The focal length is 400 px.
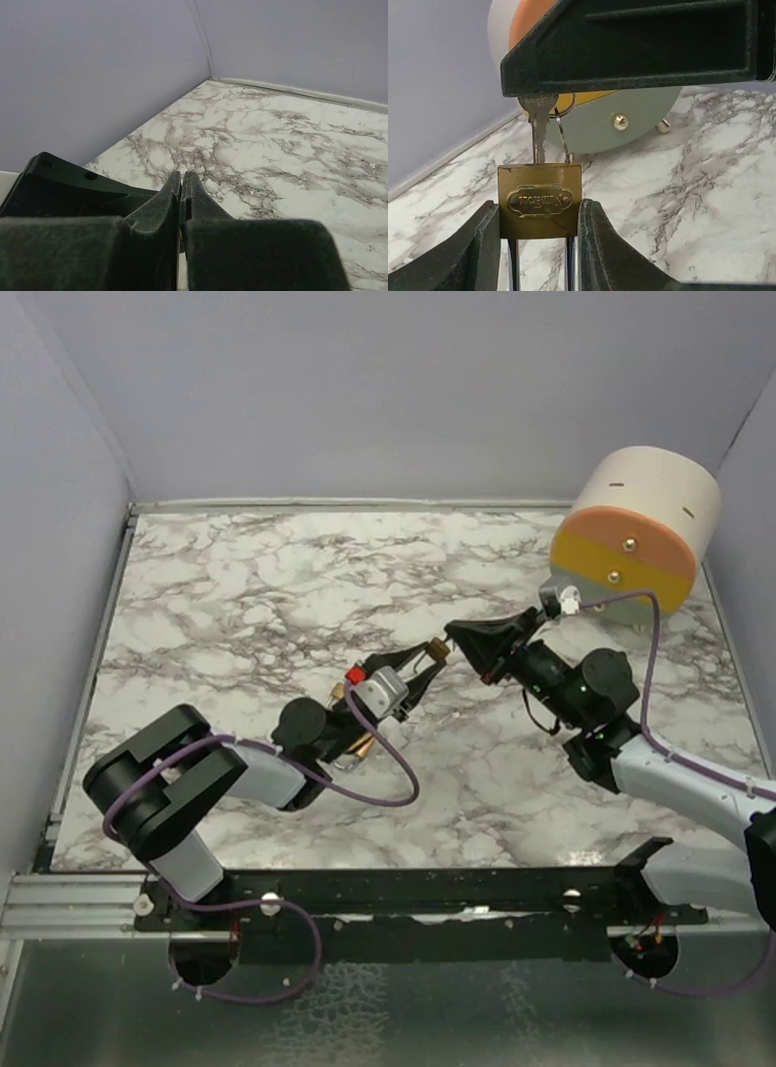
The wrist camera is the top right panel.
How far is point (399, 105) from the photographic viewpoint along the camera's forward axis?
0.609 meters

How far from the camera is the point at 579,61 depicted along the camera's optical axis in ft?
0.444

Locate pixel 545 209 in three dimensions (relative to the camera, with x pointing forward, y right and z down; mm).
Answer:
(141, -13, 23)

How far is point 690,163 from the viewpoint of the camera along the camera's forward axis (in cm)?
51.2

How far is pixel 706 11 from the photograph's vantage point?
0.423 ft

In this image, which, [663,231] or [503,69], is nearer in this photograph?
[503,69]

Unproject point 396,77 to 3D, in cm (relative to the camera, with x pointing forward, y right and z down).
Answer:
(59.9, -28.2, -10.4)

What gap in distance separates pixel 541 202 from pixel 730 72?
7.6 cm

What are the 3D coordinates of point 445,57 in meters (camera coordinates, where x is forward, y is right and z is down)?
(0.658, -0.226, -0.145)

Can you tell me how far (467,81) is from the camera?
2.291ft

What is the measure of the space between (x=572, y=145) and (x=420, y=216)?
22.7 centimetres

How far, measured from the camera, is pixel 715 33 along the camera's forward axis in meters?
0.136

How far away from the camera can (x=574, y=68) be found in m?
0.135

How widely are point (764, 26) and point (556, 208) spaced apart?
0.088 m

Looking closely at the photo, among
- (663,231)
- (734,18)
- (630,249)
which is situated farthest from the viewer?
(663,231)

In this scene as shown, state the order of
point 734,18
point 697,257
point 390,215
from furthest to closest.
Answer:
point 390,215
point 697,257
point 734,18

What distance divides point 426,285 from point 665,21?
10.8cm

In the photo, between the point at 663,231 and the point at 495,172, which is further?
the point at 495,172

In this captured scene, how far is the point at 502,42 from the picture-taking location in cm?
50.1

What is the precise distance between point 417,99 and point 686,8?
23.00 inches

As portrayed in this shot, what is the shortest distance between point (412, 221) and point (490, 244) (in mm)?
476

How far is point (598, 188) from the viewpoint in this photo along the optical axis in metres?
0.501

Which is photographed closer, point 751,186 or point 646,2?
point 646,2
